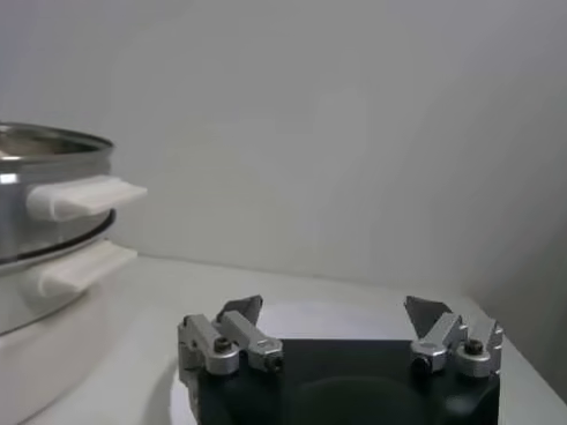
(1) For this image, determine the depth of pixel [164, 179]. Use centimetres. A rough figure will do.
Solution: About 65 cm.
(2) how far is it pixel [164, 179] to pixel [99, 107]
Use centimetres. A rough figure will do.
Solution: Estimated: 15 cm.
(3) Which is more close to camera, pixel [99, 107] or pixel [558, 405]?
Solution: Should be pixel [558, 405].
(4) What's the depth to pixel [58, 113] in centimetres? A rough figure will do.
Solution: About 64 cm.
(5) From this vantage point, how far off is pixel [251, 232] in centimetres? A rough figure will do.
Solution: About 66 cm.
